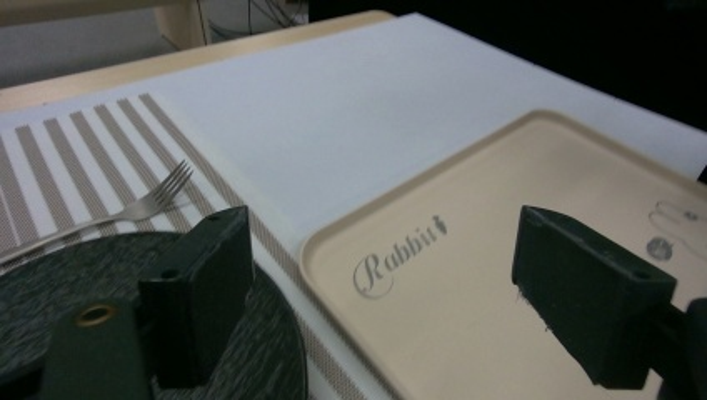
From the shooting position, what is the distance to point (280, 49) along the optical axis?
0.525 meters

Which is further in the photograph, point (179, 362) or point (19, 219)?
point (19, 219)

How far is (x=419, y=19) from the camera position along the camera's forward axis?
0.676 meters

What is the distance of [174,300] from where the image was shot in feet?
0.214

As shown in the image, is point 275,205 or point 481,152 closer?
point 275,205

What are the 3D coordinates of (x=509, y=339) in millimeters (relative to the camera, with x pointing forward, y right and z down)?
(240, 104, 93)

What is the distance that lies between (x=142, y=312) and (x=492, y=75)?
56.4 cm

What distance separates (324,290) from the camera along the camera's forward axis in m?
0.250

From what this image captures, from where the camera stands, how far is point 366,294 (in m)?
0.253

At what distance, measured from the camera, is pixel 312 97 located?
0.440 metres

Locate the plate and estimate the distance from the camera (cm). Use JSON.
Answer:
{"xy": [50, 275], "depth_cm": 22.2}

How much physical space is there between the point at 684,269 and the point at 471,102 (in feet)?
0.915

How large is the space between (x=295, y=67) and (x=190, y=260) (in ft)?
1.526

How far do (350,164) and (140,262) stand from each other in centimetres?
19.8

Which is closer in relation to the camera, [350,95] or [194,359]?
[194,359]

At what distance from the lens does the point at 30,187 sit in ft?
0.970

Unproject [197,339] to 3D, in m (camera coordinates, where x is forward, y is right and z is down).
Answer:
(0.068, -0.029, 0.026)

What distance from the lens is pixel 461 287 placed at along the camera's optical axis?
10.45 inches
